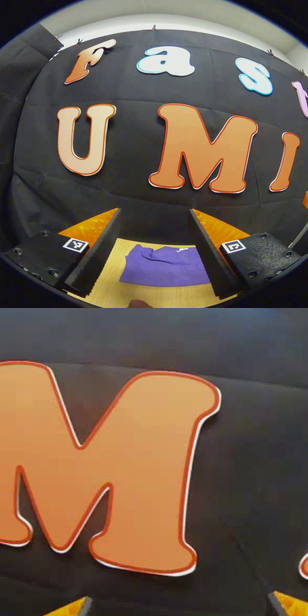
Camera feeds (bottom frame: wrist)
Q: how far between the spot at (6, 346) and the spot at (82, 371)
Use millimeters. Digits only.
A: 139
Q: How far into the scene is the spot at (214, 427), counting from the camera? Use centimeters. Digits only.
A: 41.5
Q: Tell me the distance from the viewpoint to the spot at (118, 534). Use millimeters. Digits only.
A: 438
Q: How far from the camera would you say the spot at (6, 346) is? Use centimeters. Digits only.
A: 44.0
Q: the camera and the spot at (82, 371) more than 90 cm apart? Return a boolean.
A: false
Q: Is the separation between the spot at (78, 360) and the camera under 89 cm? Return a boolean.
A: true
